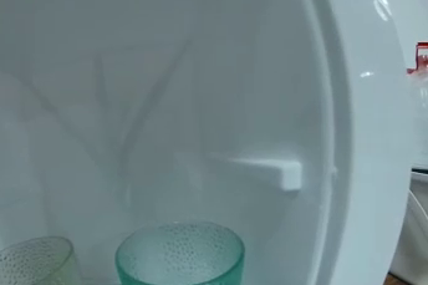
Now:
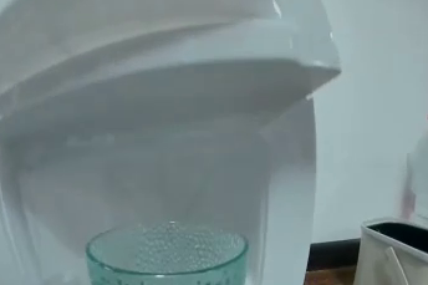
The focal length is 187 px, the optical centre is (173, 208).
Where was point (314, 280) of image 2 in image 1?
hidden
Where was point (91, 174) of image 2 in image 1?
out of view
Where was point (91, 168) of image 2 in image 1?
out of view
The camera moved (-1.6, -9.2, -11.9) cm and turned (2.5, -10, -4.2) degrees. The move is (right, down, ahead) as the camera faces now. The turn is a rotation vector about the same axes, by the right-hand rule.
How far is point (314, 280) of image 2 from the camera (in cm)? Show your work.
In image 1: hidden, so can't triangulate
Depth by eye ≈ 47.2 cm
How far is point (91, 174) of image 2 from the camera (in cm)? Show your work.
In image 1: out of view, so can't triangulate
Depth by eye ≈ 15.3 cm
